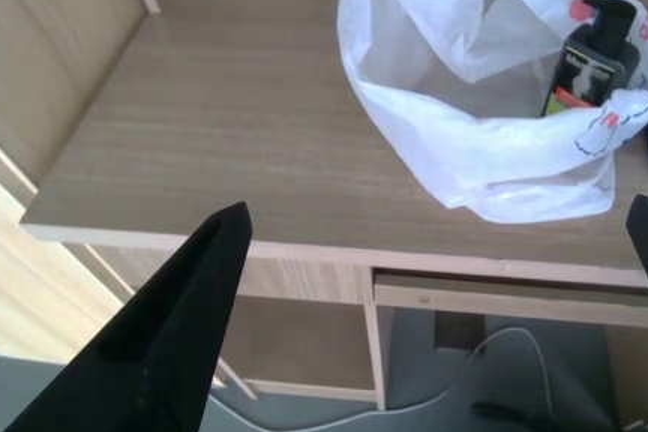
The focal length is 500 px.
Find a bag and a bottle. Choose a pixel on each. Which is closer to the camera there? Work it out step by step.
Bag: at (456, 24), depth ≈ 51.7 cm
Bottle: at (599, 56), depth ≈ 42.9 cm
Depths: 42.9 < 51.7
Closer: bottle
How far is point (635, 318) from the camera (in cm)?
53.9
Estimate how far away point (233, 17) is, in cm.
61.8
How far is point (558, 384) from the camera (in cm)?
106.9
